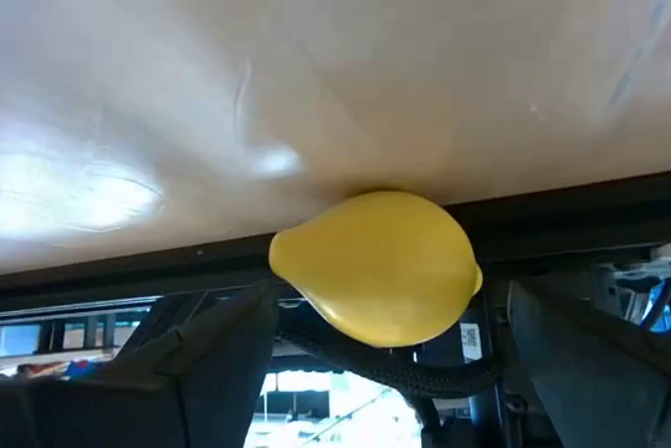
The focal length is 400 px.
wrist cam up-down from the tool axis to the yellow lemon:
0.010 m up.
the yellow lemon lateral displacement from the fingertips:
0.004 m left.
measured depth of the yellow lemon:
0.106 m.
